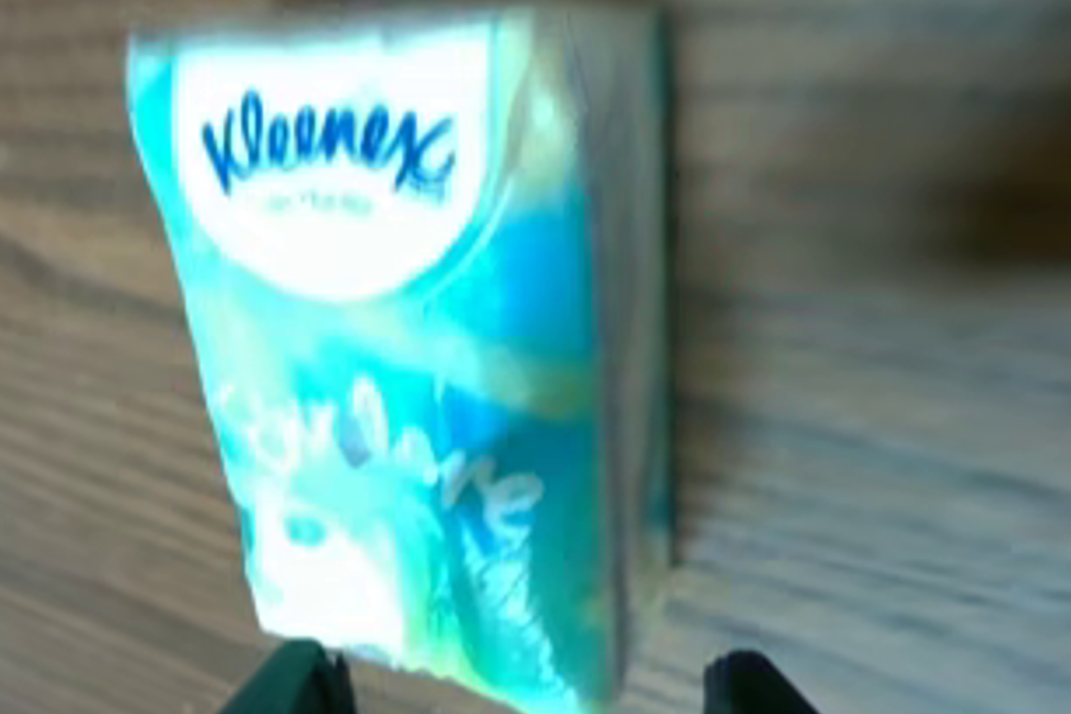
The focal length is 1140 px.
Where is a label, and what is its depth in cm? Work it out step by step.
Pixel: (334, 131)
Edges: (328, 40), (347, 299)
Apparent span = sqrt((347 - 328)^2 + (299 - 40)^2) = 260 px
Physical span: about 2.4 cm
Depth = focal length * physical span / apparent span = 1140 * 2.4 / 260 = 10.5 cm
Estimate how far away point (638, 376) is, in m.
0.124
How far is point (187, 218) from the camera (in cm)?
11.5
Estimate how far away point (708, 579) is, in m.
0.142
